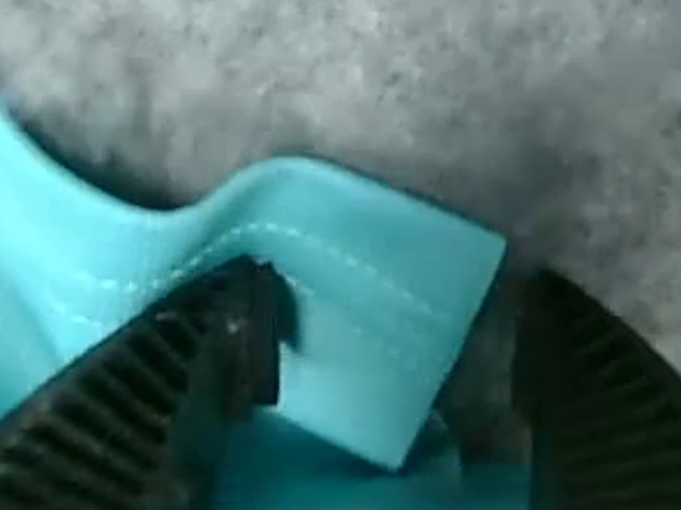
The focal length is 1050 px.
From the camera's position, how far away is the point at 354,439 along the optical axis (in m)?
0.13

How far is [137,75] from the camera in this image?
106 millimetres

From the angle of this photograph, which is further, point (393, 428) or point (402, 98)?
point (393, 428)

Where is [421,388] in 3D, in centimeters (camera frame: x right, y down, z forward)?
(0.9, 1.5, 12.4)

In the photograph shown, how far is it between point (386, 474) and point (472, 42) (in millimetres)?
56

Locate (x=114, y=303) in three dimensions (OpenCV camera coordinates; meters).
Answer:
(-0.026, 0.005, 0.121)

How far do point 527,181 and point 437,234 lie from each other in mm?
11

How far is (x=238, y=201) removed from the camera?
4.44 inches

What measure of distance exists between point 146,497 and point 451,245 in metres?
0.04

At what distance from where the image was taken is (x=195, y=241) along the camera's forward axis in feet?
0.38

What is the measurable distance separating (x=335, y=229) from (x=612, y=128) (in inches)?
1.23

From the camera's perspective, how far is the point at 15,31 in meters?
0.10

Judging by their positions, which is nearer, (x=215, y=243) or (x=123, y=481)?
(x=123, y=481)

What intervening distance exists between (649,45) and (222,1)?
0.136ft

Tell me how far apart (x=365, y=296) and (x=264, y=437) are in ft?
0.08

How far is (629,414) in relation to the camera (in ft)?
0.33

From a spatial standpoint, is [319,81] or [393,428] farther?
[393,428]

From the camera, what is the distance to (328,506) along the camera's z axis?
0.13 m

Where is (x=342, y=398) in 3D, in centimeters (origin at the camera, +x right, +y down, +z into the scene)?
(0.0, 1.7, 12.5)

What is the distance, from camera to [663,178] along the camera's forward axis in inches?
4.34

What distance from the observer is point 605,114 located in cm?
10.5
